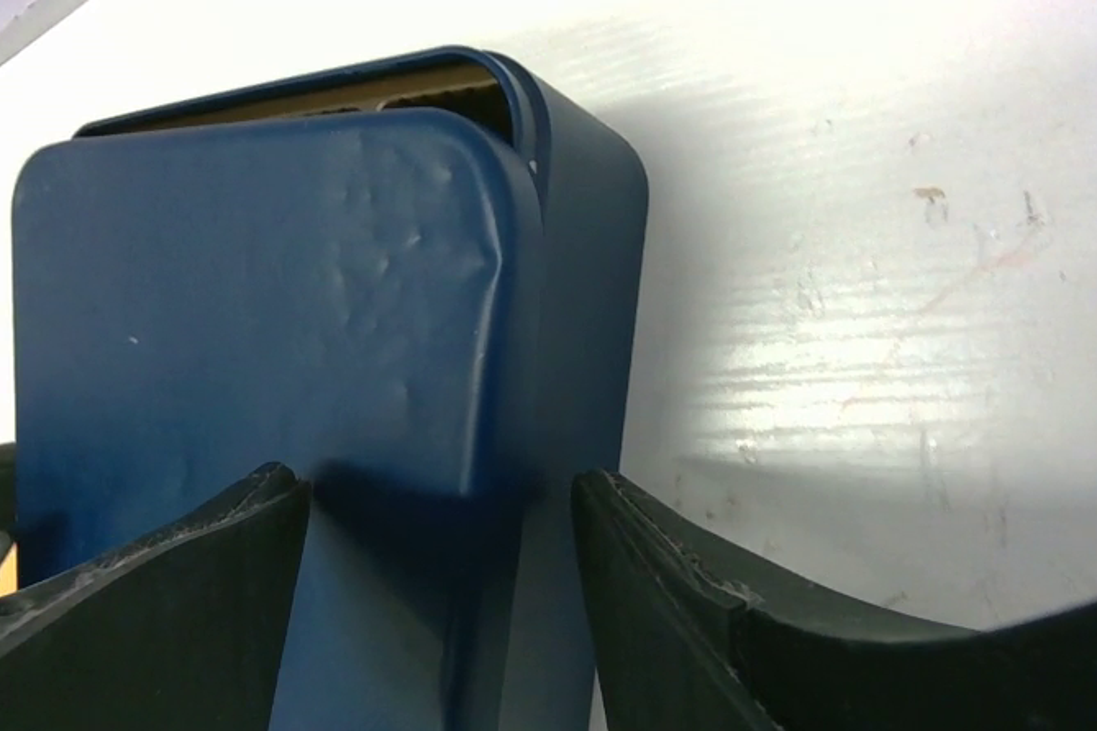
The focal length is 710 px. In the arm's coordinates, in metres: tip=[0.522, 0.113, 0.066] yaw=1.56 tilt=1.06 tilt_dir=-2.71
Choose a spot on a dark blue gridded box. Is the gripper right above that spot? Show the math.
Dark blue gridded box: at (327, 249)
Going straight down, the gripper lands at: (436, 479)
Offset right in the picture ≈ -0.016 m
Offset up in the picture ≈ 0.048 m
Picture right, in the arm's axes = (cos(yaw), sin(yaw)) = (cos(1.56), sin(1.56)) = (0.011, 1.000)
Picture up, in the arm's axes = (-sin(yaw), cos(yaw)) = (-1.000, 0.011)
Move = offset right × picture right + offset up × picture up = -0.016 × (0.011, 1.000) + 0.048 × (-1.000, 0.011) = (-0.048, -0.015) m
Goal = tip + move = (0.522, 0.113) + (-0.048, -0.015) = (0.474, 0.098) m
Distance to move = √((-0.048)² + (-0.015)²) = 0.050 m
Lined up (within 0.02 m)? 0.050 ≥ 0.02, so no
